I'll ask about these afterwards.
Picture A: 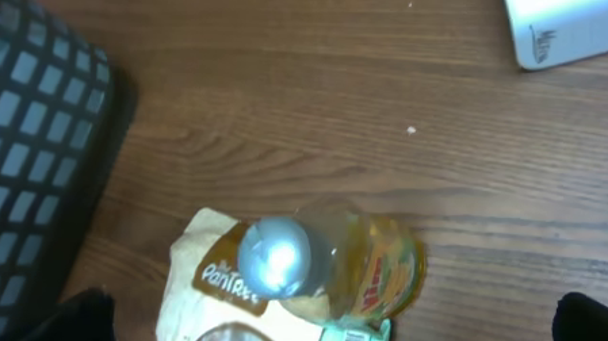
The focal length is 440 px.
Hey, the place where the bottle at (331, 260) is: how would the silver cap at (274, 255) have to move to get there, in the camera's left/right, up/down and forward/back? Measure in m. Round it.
right by 0.02 metres, down by 0.01 metres, forward by 0.02 metres

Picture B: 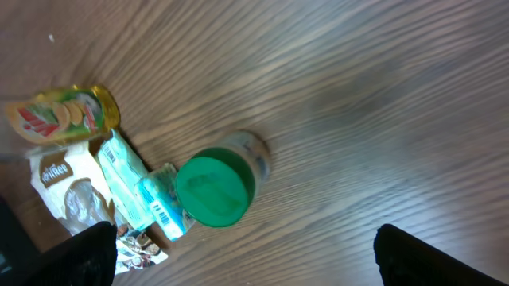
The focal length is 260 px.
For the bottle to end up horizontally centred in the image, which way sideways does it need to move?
right

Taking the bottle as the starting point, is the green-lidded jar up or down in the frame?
down

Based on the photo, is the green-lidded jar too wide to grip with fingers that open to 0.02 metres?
yes

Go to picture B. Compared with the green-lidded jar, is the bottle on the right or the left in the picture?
left

